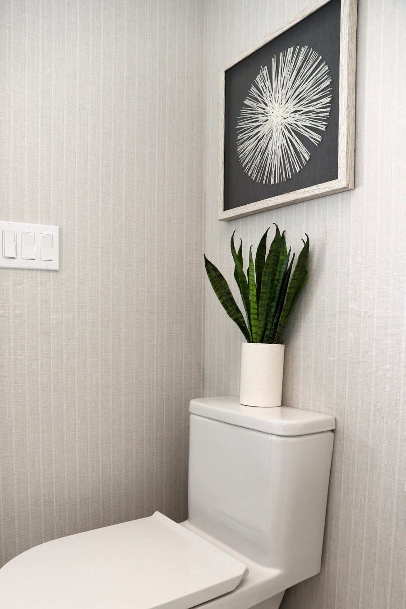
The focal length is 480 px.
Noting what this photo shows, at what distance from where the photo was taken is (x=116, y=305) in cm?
135

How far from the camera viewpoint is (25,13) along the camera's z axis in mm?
1211

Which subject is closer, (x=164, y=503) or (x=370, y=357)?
(x=370, y=357)

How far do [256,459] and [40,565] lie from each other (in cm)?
49

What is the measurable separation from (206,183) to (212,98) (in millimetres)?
266

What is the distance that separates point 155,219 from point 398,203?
711mm

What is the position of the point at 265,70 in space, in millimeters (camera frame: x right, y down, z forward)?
(168, -631, 1285)

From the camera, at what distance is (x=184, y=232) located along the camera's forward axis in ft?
4.90

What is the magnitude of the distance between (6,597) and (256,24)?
1.48 metres

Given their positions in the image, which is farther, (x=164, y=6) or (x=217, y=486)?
(x=164, y=6)

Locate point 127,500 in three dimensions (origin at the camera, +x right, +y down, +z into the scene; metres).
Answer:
(-0.22, 0.57, 1.38)

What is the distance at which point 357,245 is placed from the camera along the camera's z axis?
1055mm

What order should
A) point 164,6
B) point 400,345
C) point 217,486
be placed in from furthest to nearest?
point 164,6 > point 217,486 > point 400,345

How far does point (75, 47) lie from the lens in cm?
129

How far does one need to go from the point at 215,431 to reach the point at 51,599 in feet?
1.62

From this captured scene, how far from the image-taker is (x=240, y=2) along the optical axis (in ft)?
4.58

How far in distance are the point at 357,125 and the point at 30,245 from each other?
2.73 feet

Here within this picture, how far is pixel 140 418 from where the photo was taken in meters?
1.40

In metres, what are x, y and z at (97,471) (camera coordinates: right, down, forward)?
(-0.29, 0.46, 1.33)

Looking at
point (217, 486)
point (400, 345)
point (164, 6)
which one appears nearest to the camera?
point (400, 345)

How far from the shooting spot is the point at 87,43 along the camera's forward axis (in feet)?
4.28

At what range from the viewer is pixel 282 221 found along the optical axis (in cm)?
125

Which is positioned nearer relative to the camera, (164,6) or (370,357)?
(370,357)
